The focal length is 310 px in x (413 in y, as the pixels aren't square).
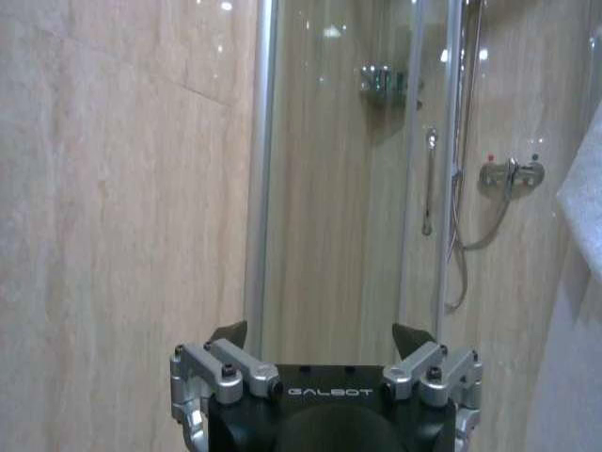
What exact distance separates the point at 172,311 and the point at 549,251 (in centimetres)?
129.4

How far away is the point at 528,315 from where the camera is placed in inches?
46.03

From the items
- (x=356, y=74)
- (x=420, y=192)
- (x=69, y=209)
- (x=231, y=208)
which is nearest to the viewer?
(x=69, y=209)

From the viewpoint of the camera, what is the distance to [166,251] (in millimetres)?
643

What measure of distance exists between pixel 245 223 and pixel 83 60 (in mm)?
432

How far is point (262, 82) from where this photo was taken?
2.630 feet

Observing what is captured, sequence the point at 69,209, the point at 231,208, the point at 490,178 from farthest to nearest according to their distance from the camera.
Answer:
the point at 490,178, the point at 231,208, the point at 69,209

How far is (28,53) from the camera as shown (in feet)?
1.44

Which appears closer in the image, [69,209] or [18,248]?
[18,248]

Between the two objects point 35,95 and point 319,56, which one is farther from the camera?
point 319,56

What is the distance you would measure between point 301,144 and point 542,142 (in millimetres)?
988

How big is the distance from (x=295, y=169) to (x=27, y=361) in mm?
580

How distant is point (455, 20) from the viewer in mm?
595

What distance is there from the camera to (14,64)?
0.43 metres

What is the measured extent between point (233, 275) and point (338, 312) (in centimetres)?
28.6

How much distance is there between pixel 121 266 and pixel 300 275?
15.54 inches

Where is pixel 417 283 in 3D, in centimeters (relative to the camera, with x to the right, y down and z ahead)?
(22.7, 8.6, 63.1)

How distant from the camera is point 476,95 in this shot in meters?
1.27

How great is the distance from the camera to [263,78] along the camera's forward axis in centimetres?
80.1

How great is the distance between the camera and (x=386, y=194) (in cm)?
64.9

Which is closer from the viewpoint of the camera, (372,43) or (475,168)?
(372,43)

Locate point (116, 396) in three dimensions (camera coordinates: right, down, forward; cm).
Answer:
(-36.6, 24.3, 57.9)

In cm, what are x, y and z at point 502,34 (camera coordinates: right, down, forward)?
(78.2, -58.0, 122.1)
